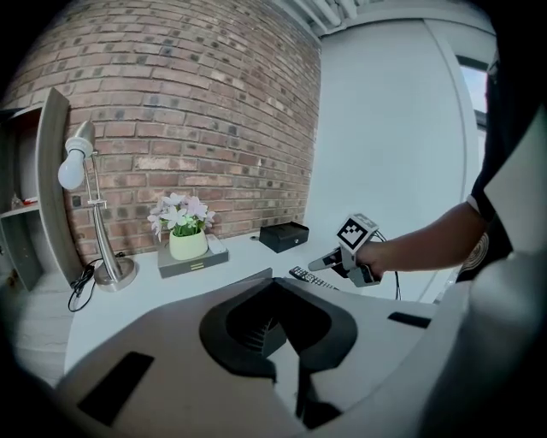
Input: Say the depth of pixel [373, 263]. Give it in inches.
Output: Roughly 9.2 inches from the viewpoint.
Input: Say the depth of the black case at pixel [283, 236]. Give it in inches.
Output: Roughly 22.9 inches from the viewpoint.
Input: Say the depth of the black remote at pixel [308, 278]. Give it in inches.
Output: Roughly 16.7 inches from the viewpoint.
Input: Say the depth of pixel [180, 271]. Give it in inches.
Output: Roughly 13.5 inches from the viewpoint.
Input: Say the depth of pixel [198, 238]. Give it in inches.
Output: Roughly 15.0 inches from the viewpoint.
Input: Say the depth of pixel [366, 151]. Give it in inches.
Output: Roughly 27.6 inches from the viewpoint.
